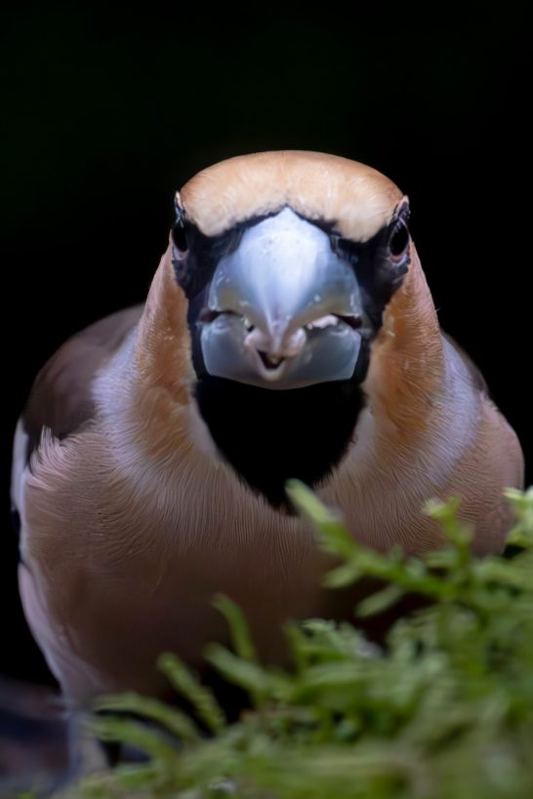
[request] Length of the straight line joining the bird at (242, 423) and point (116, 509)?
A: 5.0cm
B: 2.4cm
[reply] B: 2.4cm
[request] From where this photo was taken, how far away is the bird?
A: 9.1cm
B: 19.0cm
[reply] B: 19.0cm
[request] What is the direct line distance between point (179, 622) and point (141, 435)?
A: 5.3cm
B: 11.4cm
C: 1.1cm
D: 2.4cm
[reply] D: 2.4cm
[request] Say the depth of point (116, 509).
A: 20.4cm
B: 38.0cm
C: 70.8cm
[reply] A: 20.4cm
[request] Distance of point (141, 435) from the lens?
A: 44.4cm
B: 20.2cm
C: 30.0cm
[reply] B: 20.2cm
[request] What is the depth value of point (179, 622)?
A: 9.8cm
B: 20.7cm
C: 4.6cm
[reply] B: 20.7cm
